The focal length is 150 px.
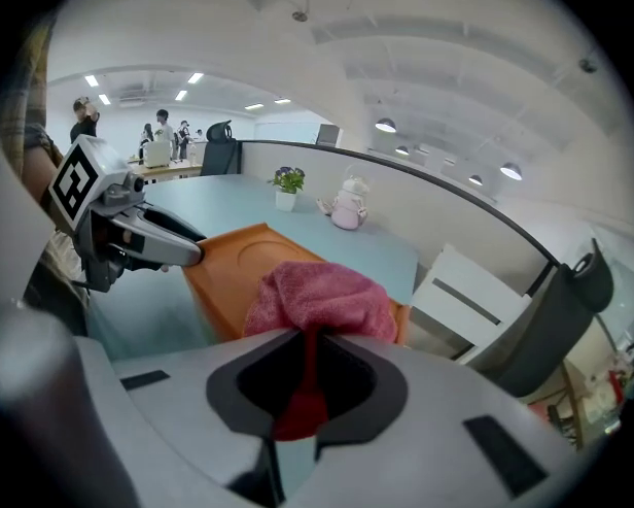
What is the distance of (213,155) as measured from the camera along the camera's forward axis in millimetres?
985

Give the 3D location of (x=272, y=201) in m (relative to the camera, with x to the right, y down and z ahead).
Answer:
(-0.180, -0.212, 0.595)

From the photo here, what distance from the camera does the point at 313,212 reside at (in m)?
0.576

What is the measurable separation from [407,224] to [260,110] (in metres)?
6.233

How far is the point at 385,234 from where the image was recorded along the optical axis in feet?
1.862

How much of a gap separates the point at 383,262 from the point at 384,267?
23mm

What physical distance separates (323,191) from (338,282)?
678 mm

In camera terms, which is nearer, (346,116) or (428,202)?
(428,202)

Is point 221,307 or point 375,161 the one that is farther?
point 375,161

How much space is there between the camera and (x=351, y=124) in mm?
4110

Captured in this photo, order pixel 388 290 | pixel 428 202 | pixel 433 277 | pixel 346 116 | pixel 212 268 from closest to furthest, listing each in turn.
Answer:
pixel 212 268
pixel 388 290
pixel 433 277
pixel 428 202
pixel 346 116

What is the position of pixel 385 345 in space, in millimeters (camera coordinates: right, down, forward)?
(38, 51, 76)

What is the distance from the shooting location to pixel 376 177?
22.05 inches

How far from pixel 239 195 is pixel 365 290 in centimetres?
66.1

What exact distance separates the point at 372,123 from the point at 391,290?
6.303 metres

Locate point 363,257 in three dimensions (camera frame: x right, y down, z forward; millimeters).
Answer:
(121, 8, 393)

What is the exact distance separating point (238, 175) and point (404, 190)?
100.5 centimetres

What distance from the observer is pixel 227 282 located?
0.143 m

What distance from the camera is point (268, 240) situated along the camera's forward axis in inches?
8.67

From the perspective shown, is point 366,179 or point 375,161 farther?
point 375,161

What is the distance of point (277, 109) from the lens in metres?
3.962

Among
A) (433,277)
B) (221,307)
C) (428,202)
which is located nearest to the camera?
(221,307)

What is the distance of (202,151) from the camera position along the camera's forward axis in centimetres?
119.3
